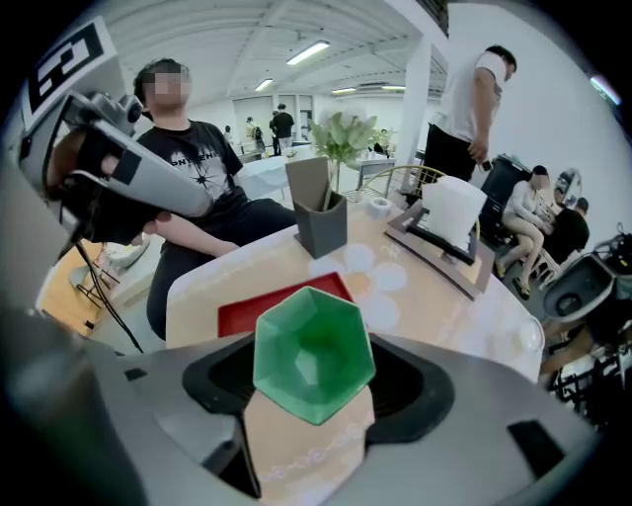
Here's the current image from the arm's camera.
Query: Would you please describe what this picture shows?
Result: It is a wide-angle view from a gripper facing a table with a green six-sided container, a red tray, a grey holder and a leafy plant nearby, while a seated person in a black T-shirt holds another gripper-like device and other people are in the bright room behind.
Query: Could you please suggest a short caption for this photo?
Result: A gripper's view of a green hexagonal cup above a table in a busy, bright room.
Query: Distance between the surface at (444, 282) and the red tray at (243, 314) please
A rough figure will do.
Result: roughly 355 mm
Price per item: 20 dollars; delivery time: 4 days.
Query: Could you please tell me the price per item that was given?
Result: The price given is 20 dollars per item.
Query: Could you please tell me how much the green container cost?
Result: I'm sorry, but the photo doesn't show what the green container cost.
